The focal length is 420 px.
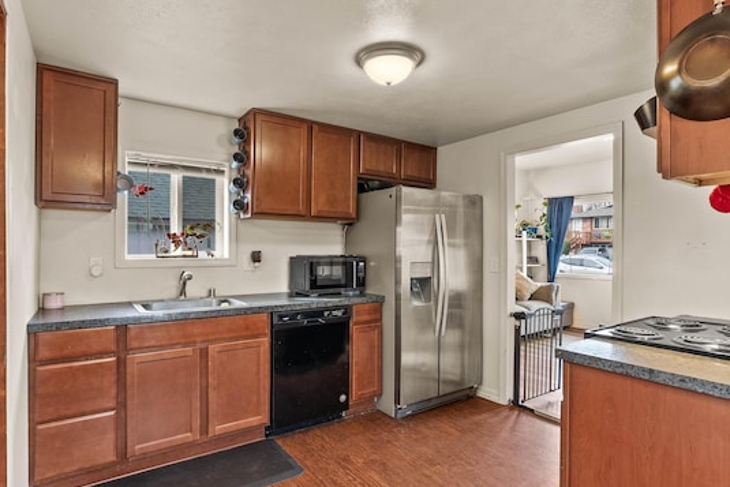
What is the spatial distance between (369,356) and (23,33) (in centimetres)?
285

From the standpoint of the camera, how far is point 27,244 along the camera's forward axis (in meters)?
2.01

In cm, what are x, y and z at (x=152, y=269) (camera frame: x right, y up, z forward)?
(-153, -19, 296)

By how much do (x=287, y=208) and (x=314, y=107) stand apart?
2.53 ft

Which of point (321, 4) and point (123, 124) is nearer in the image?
point (321, 4)

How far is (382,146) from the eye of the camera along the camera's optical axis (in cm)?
377

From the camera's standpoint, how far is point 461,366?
3.64 m

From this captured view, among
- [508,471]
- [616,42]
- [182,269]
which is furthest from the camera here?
[182,269]

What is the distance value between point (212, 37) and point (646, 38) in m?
2.11

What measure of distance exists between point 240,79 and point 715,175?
2342 millimetres

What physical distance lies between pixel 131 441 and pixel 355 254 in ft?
7.04

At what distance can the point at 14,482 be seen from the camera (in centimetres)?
159

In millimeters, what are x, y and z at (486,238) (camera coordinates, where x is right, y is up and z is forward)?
(1080, 48, 3804)

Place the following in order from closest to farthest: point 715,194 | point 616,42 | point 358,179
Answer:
point 715,194 < point 616,42 < point 358,179

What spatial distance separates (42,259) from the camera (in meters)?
2.57

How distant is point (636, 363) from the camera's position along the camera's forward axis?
1386 millimetres

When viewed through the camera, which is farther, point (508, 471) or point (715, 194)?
point (508, 471)

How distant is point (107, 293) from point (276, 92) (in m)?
1.78

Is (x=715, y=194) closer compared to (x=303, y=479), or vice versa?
(x=715, y=194)

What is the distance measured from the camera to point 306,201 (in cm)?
330

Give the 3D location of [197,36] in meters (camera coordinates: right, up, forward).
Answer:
(-0.82, 1.01, 2.02)

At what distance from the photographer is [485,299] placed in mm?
3804

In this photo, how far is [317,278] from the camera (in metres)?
3.34
